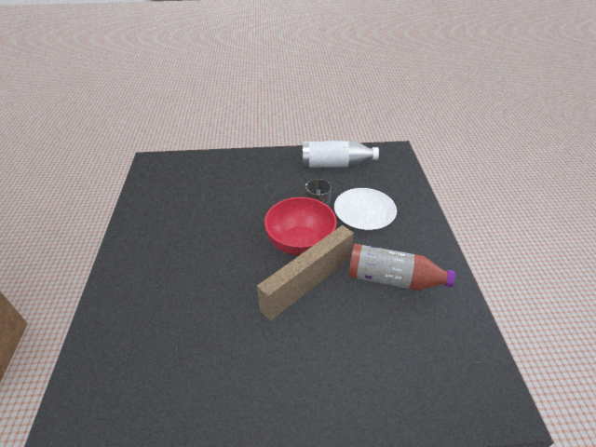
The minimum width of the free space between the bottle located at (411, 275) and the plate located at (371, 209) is 7.8 cm.
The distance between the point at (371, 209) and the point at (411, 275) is 23.6 cm.
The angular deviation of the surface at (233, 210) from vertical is 90 degrees.
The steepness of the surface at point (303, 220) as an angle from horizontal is 43 degrees.
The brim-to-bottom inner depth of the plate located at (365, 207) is 1.0 cm.
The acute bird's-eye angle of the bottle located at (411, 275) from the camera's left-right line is 14 degrees.
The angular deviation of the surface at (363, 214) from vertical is 90 degrees.
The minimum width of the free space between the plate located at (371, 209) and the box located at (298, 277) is 6.6 cm.
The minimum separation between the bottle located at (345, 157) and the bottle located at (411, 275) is 29.0 cm.
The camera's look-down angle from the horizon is 44 degrees.
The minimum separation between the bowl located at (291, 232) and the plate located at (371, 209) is 3.8 cm.
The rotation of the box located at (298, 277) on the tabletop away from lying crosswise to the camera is 43 degrees.
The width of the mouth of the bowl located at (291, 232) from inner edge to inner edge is 13.9 cm.
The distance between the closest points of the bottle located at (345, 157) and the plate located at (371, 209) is 8.3 cm.
